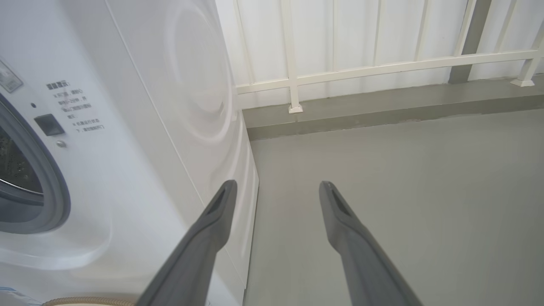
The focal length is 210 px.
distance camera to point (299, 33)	36in
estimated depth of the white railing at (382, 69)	37in
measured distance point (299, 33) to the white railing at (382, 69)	16in
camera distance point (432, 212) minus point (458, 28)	-12in
